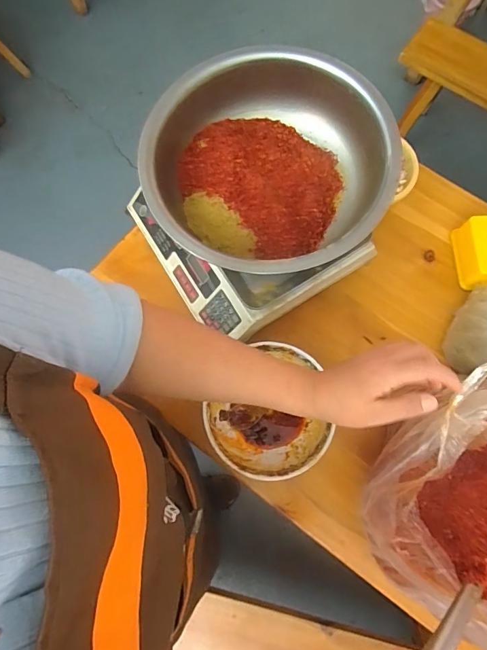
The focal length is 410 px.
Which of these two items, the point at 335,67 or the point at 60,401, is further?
the point at 335,67

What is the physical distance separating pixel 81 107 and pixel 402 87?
1.373m

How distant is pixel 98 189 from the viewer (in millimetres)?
1635

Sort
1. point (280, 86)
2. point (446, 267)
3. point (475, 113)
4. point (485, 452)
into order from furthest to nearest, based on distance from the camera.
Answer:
1. point (475, 113)
2. point (446, 267)
3. point (280, 86)
4. point (485, 452)

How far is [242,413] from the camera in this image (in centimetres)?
67.1

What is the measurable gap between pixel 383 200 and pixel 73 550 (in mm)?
495

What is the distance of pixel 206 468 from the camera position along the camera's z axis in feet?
4.331

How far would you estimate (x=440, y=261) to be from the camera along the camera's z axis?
746 millimetres

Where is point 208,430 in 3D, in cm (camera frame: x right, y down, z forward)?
(-4.8, 15.3, 62.5)

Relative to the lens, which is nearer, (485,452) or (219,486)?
(485,452)

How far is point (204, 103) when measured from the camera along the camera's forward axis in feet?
2.091

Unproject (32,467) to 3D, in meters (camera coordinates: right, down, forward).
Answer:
(-0.109, 0.074, 0.234)

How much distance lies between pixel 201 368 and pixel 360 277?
0.436 metres

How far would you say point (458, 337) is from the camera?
0.668m

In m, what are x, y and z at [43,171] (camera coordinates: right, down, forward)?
(-0.770, -0.606, 1.645)

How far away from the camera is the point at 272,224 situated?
60.4cm

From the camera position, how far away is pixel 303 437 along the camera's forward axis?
0.657 m

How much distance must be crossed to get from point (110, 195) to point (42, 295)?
1.470 meters

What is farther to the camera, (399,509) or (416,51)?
(416,51)

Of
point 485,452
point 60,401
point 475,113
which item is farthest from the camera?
point 475,113

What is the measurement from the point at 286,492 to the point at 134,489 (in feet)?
1.479

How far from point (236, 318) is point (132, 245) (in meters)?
0.270

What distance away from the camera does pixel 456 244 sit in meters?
0.724
